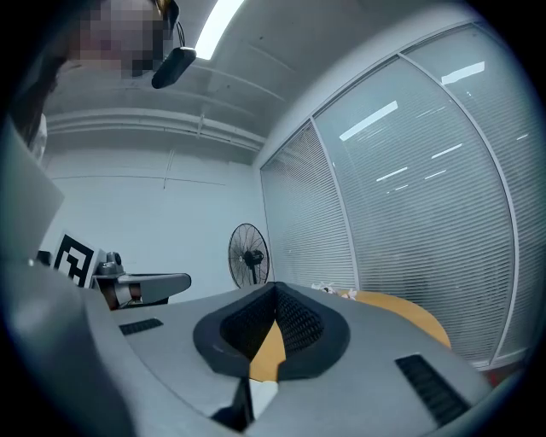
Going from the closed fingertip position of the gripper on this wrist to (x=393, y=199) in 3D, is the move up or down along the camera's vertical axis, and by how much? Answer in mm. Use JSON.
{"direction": "up", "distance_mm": 154}

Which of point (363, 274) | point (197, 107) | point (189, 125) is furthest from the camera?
point (197, 107)

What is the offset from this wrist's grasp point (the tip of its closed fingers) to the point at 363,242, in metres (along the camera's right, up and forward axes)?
(0.629, -0.145, 0.692)

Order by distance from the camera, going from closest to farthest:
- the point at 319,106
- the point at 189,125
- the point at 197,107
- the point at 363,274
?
the point at 363,274 < the point at 319,106 < the point at 189,125 < the point at 197,107

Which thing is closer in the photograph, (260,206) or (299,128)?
(299,128)

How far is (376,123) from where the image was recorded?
0.696 metres

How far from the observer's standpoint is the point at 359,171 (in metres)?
0.840

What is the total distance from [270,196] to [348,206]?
1.065 m

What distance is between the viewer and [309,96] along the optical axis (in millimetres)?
1217

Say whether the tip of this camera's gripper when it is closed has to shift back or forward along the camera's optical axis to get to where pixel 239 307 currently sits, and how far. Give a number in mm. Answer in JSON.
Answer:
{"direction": "back", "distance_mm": 36}

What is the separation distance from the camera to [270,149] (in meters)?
1.807

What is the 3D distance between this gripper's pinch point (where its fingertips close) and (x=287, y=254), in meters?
1.389

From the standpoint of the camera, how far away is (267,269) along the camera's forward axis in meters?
1.374

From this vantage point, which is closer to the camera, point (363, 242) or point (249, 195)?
point (363, 242)

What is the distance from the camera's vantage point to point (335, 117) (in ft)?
3.204

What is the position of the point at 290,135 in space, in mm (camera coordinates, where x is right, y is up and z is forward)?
(178, 991, 1444)

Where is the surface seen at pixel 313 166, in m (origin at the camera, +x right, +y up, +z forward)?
(0.368, 0.474, 1.196)

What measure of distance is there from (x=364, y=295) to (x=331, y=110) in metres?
1.573

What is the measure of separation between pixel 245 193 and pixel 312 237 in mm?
1270

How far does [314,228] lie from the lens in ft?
3.807

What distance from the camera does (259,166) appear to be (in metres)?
2.010

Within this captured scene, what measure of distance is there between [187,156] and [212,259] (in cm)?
157.2

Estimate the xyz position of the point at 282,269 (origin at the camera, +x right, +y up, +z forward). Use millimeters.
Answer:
(80, -652, 1471)

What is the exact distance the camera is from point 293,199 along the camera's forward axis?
1.398 metres

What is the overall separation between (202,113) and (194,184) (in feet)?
4.822

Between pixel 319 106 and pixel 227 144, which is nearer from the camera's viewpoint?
pixel 319 106

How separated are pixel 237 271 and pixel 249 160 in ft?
6.288
